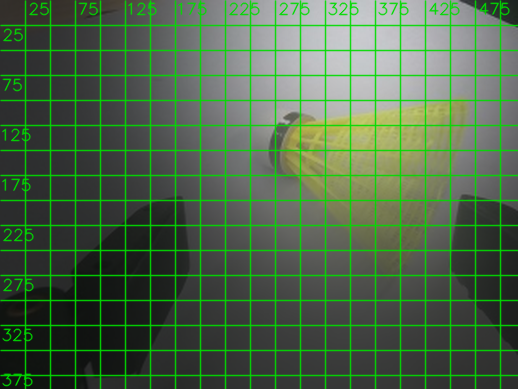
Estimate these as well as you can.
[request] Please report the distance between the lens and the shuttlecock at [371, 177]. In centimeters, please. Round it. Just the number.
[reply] 11
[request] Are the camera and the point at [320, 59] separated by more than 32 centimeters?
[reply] no
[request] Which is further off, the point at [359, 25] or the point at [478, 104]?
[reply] point at [359, 25]
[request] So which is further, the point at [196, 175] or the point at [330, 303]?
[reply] point at [196, 175]
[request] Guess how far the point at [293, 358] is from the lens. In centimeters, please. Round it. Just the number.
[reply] 11
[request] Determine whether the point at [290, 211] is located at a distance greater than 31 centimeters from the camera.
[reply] no
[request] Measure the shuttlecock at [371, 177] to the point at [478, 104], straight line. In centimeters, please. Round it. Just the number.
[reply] 15
